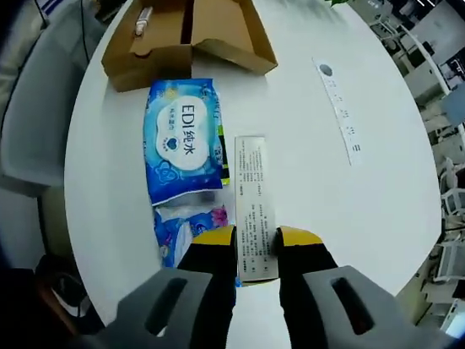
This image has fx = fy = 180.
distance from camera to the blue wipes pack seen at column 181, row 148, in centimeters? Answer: 22.0 cm.
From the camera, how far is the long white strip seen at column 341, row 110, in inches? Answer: 14.6 in.
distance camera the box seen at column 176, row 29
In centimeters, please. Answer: 32.2 cm.
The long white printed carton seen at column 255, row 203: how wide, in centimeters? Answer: 2.6 cm.
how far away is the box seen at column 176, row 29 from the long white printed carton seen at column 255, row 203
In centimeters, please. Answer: 42.4 cm.
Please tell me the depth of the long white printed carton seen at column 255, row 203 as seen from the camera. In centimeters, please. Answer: 12.0 cm.
